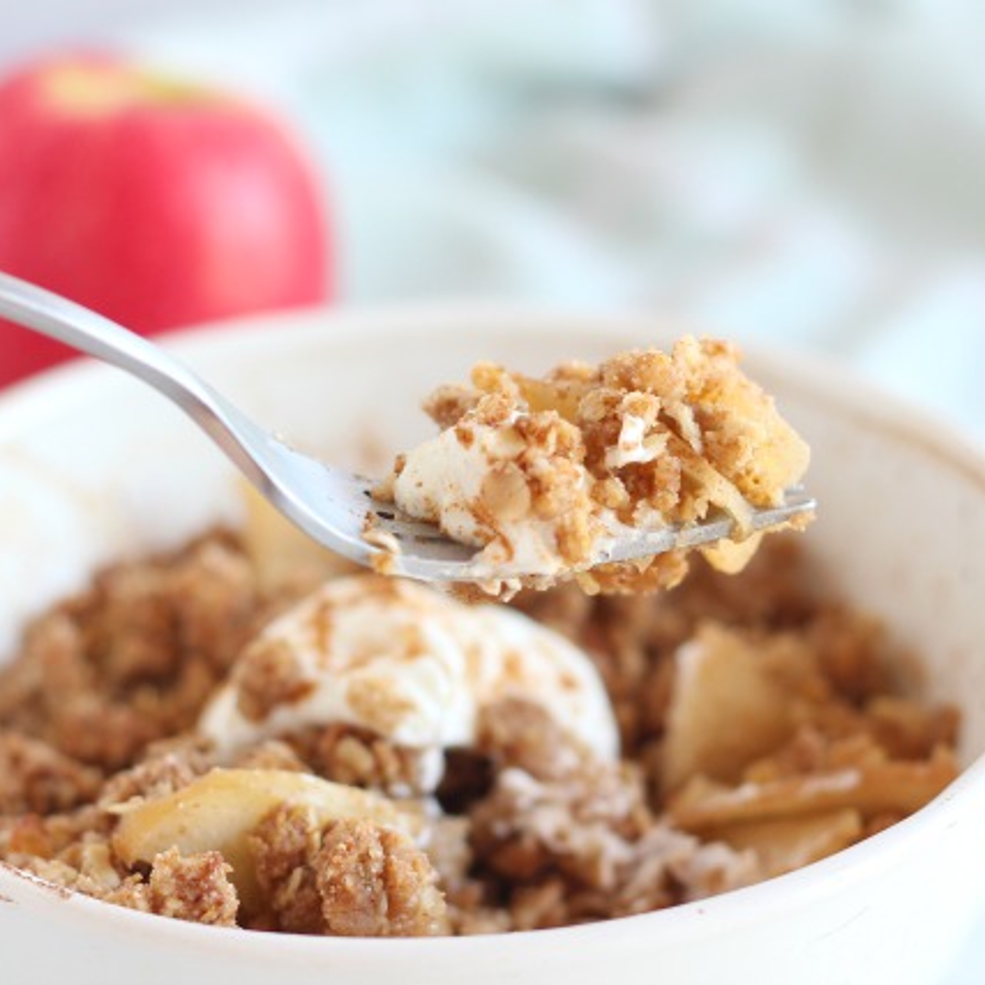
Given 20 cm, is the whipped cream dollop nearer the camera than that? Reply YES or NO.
NO
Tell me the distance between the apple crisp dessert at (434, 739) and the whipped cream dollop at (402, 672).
0.9 cm
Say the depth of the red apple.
44.5 cm
